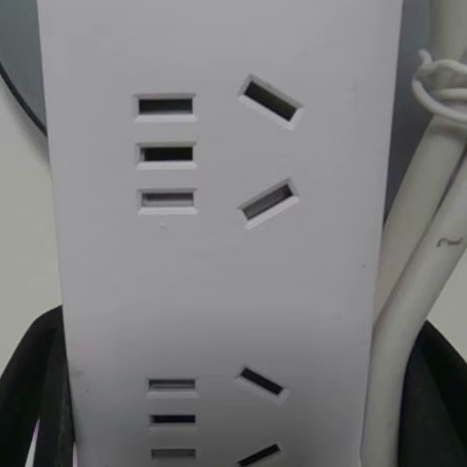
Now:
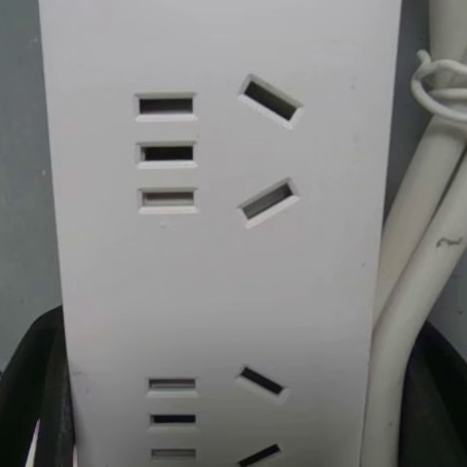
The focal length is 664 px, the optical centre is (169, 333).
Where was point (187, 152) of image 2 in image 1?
moved
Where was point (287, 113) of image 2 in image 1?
moved
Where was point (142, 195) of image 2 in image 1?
moved
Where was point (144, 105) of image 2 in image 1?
moved
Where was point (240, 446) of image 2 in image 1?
moved
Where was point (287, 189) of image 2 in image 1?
moved
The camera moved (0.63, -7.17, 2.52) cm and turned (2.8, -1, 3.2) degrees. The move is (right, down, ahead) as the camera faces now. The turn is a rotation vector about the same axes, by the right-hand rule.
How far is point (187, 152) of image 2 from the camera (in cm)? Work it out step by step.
In image 1: it moved, so can't triangulate
Estimated depth ≈ 9.4 cm
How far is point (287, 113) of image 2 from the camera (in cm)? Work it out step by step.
In image 1: it moved, so can't triangulate
Estimated depth ≈ 9.1 cm
